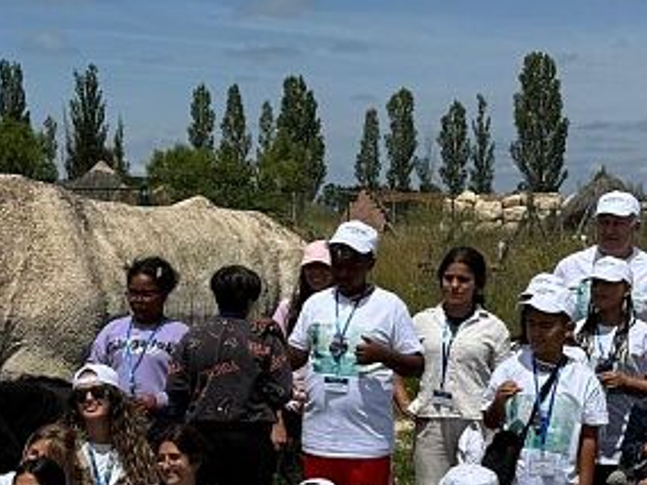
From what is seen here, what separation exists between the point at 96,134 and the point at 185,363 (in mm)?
44537

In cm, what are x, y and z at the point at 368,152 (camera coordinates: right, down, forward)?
(214, -451, 6478)

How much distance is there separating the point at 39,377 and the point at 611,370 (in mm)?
3488

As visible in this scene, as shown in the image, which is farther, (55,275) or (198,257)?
(198,257)

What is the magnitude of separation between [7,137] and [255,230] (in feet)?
123

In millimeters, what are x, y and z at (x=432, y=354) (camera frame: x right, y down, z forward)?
(517, 552, 6354)

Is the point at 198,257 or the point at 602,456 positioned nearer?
the point at 602,456

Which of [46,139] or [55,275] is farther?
[46,139]

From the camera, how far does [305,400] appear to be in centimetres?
614

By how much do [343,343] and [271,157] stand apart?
38659mm

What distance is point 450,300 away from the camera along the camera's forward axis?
20.9 ft

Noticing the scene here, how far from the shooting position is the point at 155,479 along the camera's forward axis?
18.0ft

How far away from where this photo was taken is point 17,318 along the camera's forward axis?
791cm

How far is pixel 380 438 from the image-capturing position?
19.7 ft

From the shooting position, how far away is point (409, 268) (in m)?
19.4

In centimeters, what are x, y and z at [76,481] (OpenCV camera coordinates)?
(-109, 106, 547)

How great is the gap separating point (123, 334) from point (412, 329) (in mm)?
1395

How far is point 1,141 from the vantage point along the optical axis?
4607 cm

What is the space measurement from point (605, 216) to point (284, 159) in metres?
38.1

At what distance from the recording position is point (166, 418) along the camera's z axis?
6041 mm

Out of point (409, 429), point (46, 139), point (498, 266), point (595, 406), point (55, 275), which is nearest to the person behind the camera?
point (595, 406)

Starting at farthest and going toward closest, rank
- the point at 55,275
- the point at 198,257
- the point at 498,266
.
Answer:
the point at 498,266 → the point at 198,257 → the point at 55,275

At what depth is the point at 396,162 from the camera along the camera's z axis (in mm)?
63233
